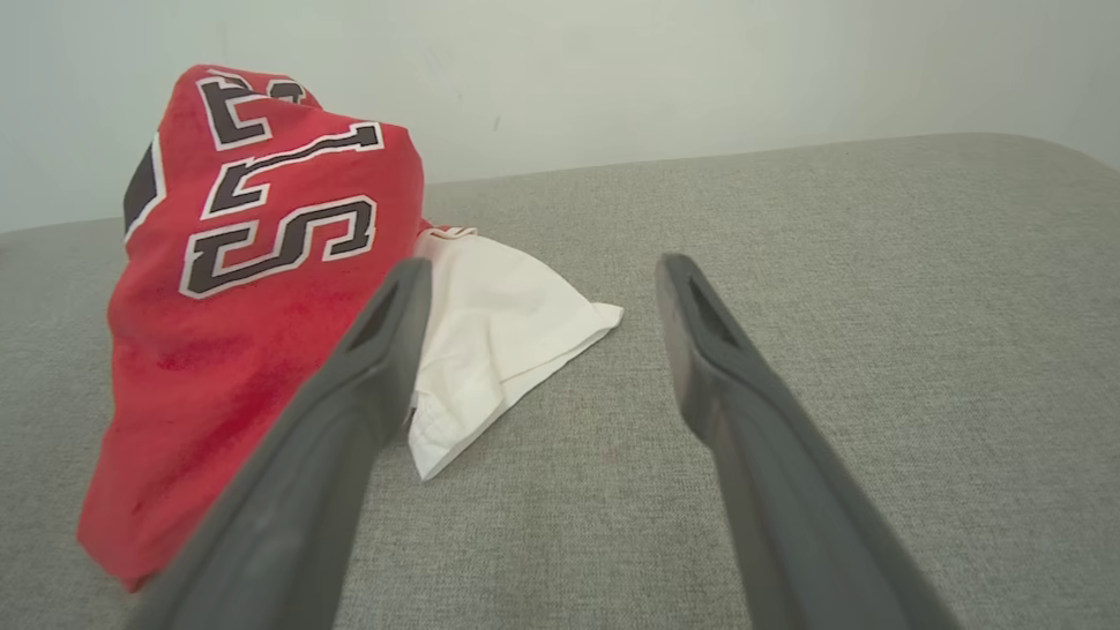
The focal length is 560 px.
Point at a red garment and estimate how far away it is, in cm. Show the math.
Location: (237, 299)
Opposite edges: (108, 570), (321, 109)
Apparent size = √((321 - 108)² + (570 - 109)²) = 508 px
Real size ≈ 17.9 cm
Distance from the camera = focal length · real size / apparent size = 560 · 17.9 / 508 = 19.7 cm
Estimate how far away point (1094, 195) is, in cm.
34.4
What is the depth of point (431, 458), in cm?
20.4
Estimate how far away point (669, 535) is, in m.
0.18
